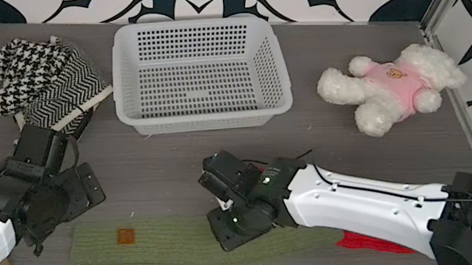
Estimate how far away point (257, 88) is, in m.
1.089
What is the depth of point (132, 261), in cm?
85.4
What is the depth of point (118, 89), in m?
0.971
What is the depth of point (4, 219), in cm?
53.1
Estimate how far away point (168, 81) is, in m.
1.107
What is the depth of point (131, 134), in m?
1.007
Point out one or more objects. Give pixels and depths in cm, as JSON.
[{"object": "white plastic basket", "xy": [168, 79], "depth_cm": 111.3}]
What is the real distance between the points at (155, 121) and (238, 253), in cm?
28.5
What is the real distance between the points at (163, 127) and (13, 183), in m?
0.427
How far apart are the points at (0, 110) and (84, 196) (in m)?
0.325
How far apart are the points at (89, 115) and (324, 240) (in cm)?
51.7
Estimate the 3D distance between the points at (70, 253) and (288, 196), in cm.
44.9
